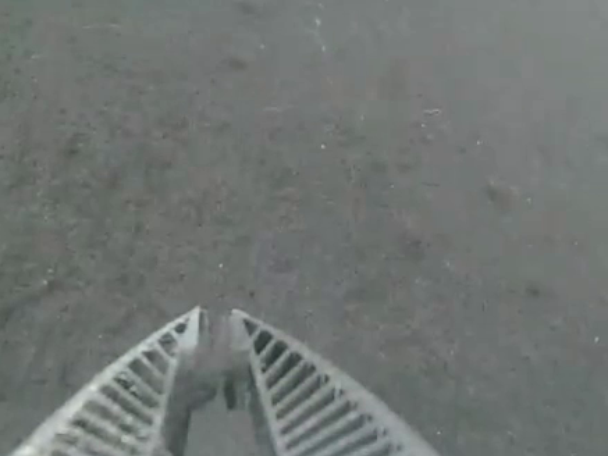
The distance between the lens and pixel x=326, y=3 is 0.30 metres.
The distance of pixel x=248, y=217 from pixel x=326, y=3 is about 0.12 metres.
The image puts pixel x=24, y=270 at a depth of 0.21 metres.
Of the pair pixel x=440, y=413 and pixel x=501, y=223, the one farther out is pixel x=501, y=223.
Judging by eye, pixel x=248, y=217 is 0.23 metres from the camera.
